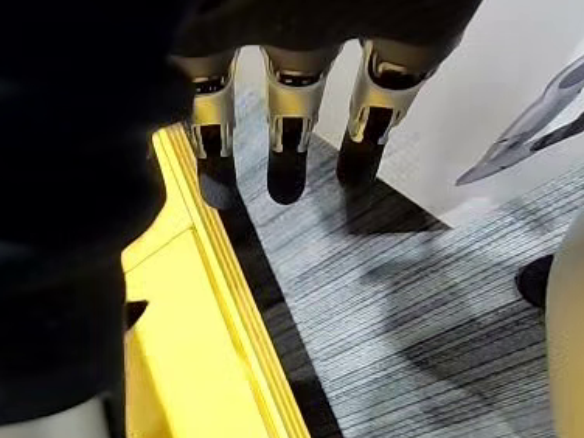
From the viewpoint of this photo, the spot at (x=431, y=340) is 589 mm away.
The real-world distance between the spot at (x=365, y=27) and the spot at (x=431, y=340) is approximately 564 mm.
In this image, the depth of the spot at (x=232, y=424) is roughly 466 mm.
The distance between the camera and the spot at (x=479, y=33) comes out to 199 mm.
